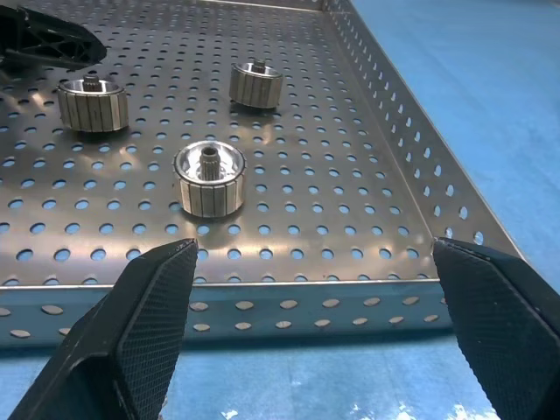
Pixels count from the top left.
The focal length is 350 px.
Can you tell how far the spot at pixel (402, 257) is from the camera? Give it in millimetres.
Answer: around 173 millimetres
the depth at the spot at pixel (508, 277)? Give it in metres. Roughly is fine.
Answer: around 0.07 metres
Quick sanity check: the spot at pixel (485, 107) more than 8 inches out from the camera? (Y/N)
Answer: Y
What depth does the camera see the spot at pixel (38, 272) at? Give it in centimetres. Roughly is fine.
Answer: around 14 centimetres
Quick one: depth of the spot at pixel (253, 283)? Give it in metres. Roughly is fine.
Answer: around 0.11 metres
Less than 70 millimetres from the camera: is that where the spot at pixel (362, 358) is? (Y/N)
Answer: N
